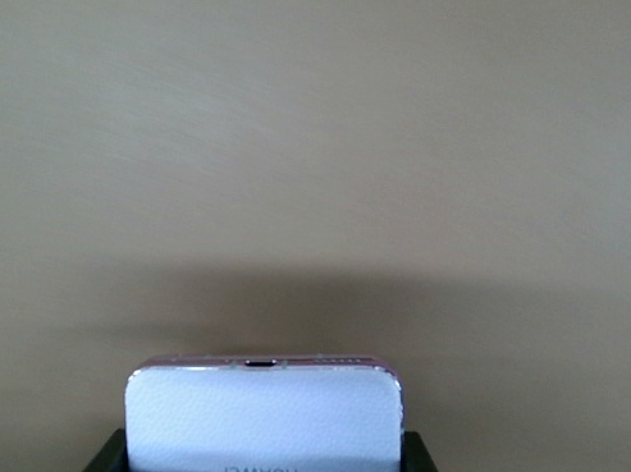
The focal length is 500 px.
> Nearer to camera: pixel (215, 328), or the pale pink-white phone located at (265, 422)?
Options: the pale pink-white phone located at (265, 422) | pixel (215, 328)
the pale pink-white phone located at (265, 422)
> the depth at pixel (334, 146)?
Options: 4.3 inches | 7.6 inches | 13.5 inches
7.6 inches
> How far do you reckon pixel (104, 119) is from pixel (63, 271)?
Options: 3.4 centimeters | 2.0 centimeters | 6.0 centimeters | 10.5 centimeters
6.0 centimeters
